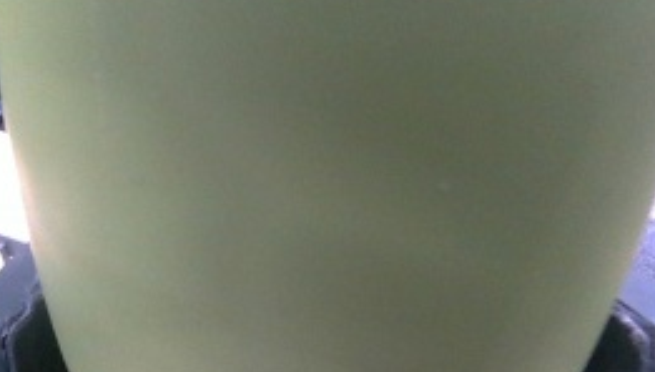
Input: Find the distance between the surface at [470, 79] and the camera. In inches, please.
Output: 1.6in.
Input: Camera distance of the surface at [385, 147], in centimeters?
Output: 4.2cm.
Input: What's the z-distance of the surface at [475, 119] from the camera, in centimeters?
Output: 4.2cm.
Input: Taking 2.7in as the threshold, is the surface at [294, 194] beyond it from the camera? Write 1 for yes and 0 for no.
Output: 0
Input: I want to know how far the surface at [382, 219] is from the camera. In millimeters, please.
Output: 44mm.
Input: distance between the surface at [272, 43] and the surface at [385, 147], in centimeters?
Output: 1.1cm.
